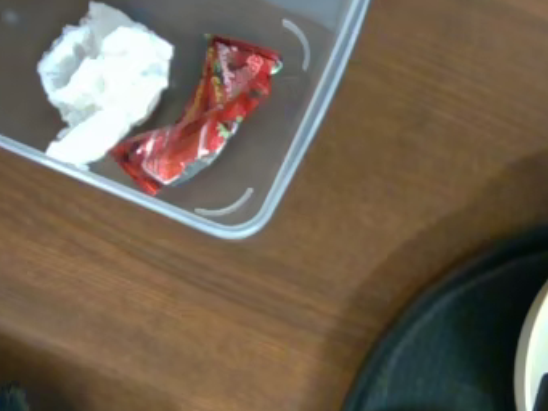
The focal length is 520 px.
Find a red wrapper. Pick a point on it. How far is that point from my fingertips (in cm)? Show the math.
Where the fingertips would meet: at (280, 405), depth ≈ 9.5 cm
Red wrapper: at (164, 154), depth ≈ 29.8 cm
Ahead = object depth − fingertip depth = 29.8 − 9.5 = 20.3 cm
Right of the fingertips ≈ -6.8 cm
Down from the fingertips ≈ -7.2 cm
Total distance = √(ahead² + right² + down²) = √(20.3² + (-6.8)² + (-7.2)²) = 22.6 cm
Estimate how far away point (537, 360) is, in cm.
28.7
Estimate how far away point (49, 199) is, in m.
0.325
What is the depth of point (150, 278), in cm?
32.0
